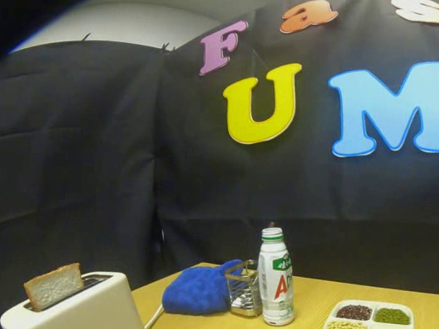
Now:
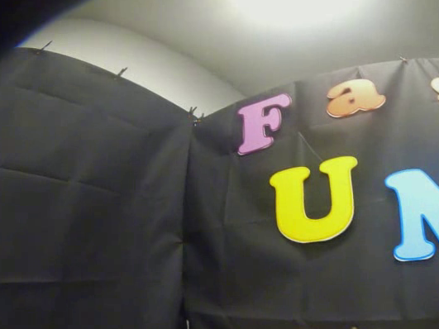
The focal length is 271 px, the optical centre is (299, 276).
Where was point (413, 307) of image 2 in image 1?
[350, 209]
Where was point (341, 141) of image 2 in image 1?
[290, 53]
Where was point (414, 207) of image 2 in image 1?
[356, 104]
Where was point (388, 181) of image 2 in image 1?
[332, 81]
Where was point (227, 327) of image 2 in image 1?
[188, 230]
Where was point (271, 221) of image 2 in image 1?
[223, 128]
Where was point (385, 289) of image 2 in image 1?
[322, 189]
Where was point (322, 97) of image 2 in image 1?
[278, 19]
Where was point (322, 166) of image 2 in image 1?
[269, 74]
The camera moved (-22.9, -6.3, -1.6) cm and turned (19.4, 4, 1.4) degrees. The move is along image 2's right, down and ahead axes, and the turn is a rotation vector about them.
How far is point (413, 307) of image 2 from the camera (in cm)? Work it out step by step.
Same point in image 1: (350, 209)
Lens distortion: too large to triangulate
Depth ≈ 67.5 cm
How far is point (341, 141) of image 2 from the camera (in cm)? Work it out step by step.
Same point in image 1: (290, 53)
Lens distortion: too large to triangulate
Depth ≈ 78.6 cm
